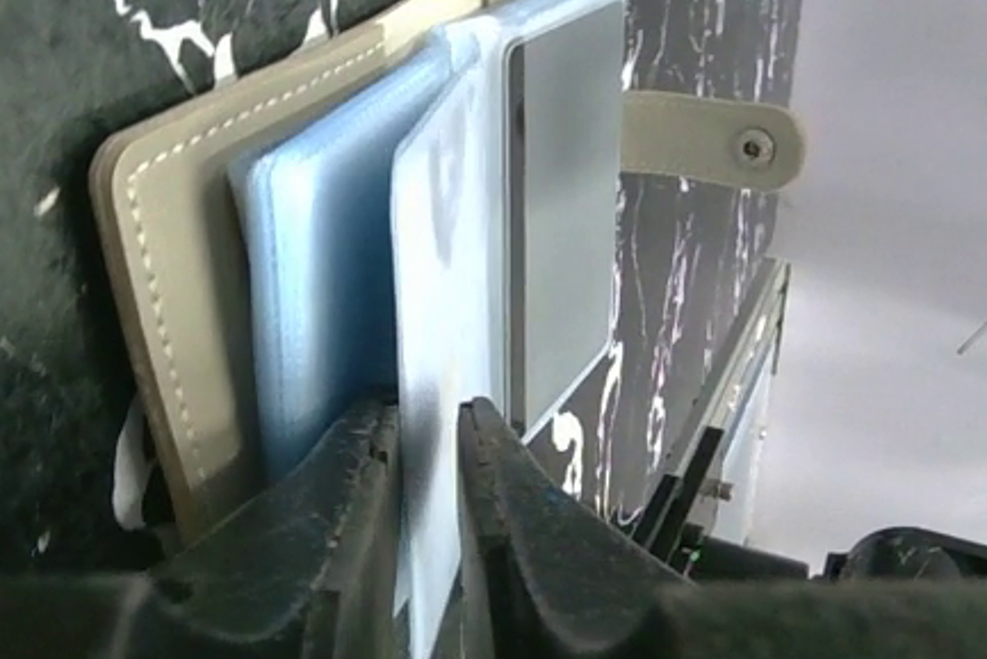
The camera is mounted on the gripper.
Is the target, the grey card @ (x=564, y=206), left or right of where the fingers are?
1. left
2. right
2

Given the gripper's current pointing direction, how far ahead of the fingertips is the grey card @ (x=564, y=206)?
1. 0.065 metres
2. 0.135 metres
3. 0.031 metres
1

